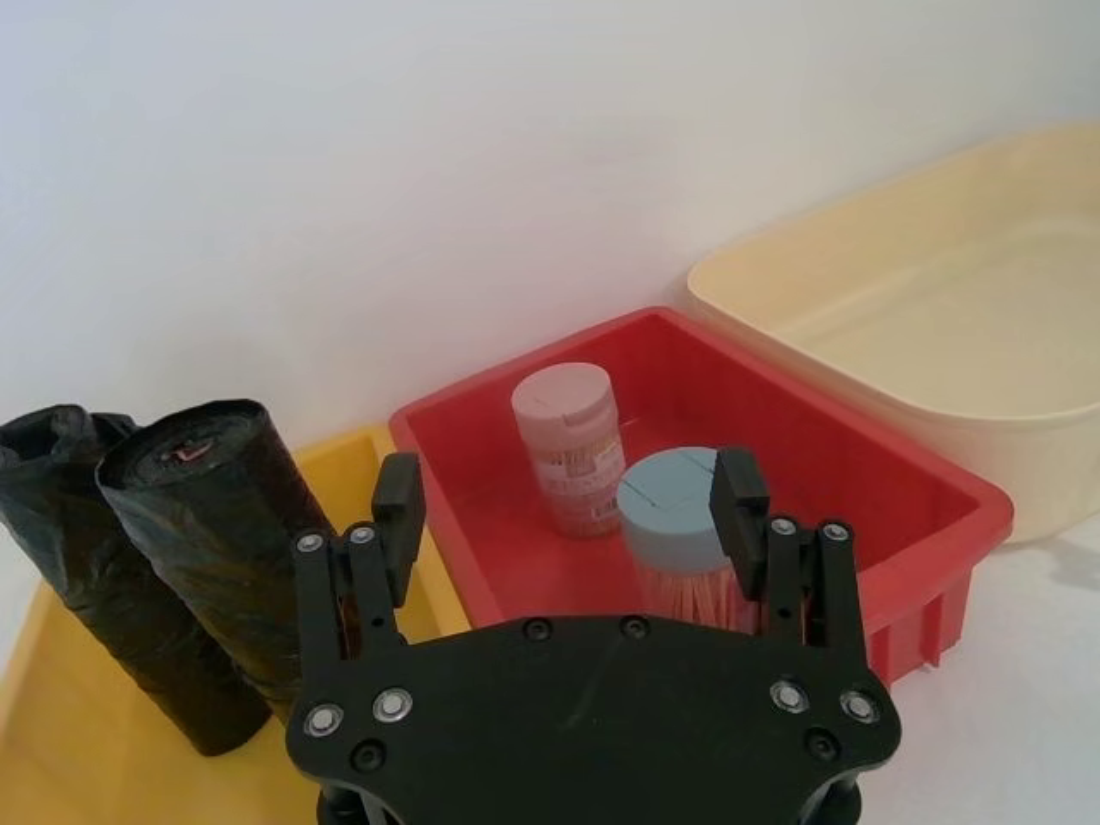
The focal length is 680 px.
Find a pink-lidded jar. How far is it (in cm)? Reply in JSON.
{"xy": [562, 404], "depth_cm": 33.4}
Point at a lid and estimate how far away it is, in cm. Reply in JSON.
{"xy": [671, 531], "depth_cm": 24.3}
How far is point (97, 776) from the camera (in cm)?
29.6
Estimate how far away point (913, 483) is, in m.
0.270
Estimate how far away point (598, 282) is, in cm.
43.5
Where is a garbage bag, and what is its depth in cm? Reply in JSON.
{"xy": [55, 514], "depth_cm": 22.9}
